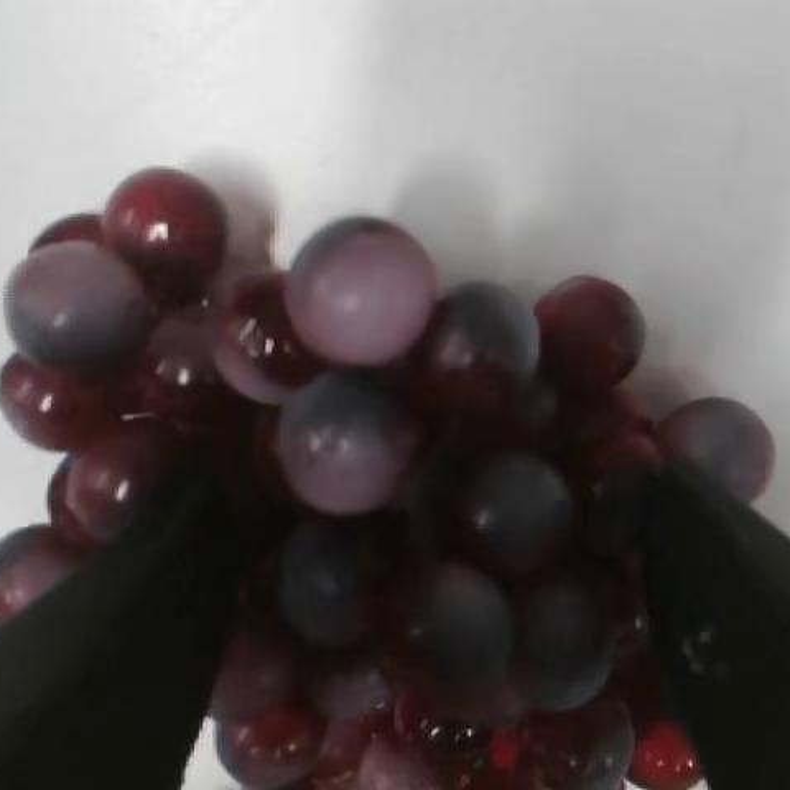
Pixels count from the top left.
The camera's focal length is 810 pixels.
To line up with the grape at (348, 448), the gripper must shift left.
